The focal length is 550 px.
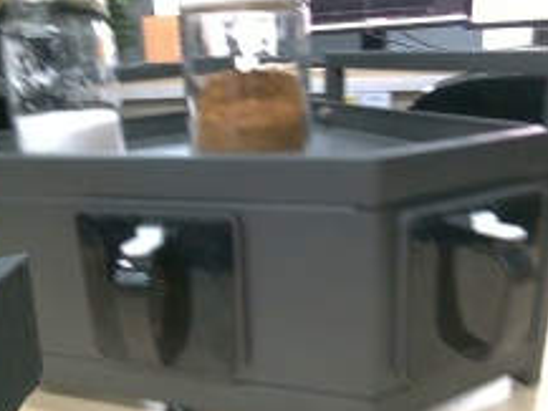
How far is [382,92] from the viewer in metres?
1.607

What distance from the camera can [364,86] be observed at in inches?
63.73

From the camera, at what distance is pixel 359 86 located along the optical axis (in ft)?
5.332

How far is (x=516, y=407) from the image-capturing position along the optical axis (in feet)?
0.823

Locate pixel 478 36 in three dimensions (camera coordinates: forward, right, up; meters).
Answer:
(1.821, 0.656, 0.542)

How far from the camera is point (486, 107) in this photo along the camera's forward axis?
0.950 metres

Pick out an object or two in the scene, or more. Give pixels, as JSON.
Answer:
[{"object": "dark grey six-sided rack", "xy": [289, 301]}]

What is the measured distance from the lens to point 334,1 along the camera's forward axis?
73.21 inches

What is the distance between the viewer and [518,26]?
1702mm

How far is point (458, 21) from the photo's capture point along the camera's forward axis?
1767mm

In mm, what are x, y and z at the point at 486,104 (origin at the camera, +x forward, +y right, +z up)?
(947, 356, 169)
